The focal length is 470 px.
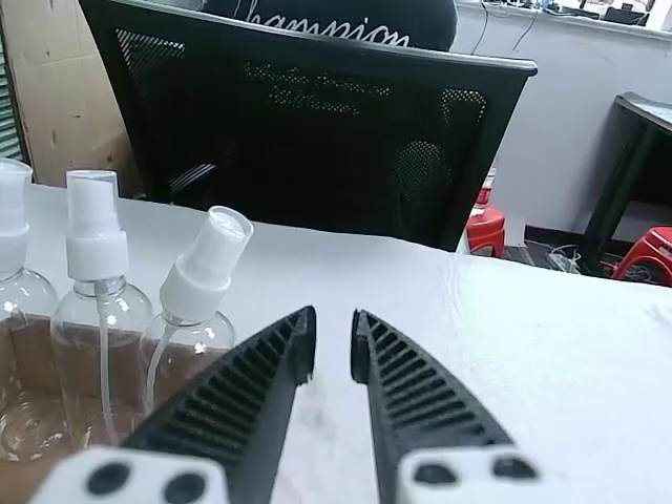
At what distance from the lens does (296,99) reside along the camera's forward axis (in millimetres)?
487

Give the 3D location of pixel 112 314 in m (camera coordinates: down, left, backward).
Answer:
(0.026, 0.100, -0.202)

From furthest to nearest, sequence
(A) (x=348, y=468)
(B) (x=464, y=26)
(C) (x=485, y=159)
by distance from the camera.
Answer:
(B) (x=464, y=26) → (C) (x=485, y=159) → (A) (x=348, y=468)

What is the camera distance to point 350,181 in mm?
558

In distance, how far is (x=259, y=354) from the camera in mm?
112

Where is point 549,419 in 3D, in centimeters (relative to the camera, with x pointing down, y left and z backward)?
(10.8, -13.1, -30.7)

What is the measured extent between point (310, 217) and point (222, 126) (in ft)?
0.498

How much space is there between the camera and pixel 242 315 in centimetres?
35.6

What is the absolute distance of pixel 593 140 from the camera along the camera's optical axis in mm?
1988

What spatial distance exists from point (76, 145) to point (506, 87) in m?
1.102

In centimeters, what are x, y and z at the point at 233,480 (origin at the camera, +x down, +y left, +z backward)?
(3.6, 1.8, -7.5)

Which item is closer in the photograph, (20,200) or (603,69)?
(20,200)

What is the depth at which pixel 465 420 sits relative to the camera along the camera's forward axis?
0.090 metres

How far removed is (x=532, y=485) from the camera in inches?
2.80

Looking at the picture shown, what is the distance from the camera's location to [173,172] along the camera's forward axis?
608 mm

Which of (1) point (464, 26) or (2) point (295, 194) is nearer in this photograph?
(2) point (295, 194)

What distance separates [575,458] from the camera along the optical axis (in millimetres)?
283

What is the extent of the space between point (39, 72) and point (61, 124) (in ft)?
0.443

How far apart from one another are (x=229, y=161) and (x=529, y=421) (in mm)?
427

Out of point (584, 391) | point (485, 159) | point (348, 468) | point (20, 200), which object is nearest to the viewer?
point (20, 200)

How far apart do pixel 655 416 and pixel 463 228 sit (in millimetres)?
327

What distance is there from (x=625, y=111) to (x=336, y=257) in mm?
1966

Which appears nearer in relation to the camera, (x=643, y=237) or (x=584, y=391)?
(x=584, y=391)
